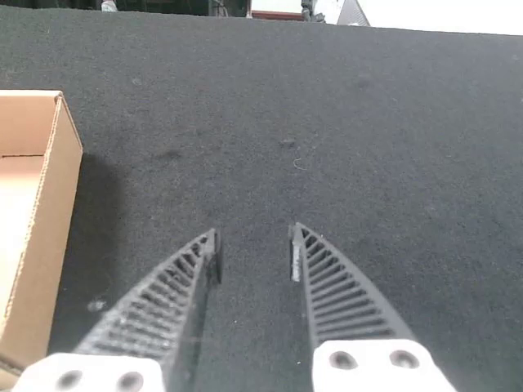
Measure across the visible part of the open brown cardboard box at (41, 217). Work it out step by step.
Actual size ≈ 14.1 cm
Opposite edges: (41, 91), (41, 358)
Apparent size = 358 - 91 = 267 px
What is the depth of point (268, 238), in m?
0.23
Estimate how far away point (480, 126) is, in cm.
30.3
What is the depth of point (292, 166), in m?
0.26
